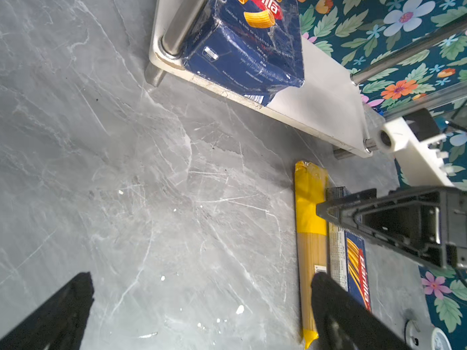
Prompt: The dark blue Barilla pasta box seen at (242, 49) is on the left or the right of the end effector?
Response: Right

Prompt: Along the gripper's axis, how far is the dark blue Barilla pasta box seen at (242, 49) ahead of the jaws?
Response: 0.191 m

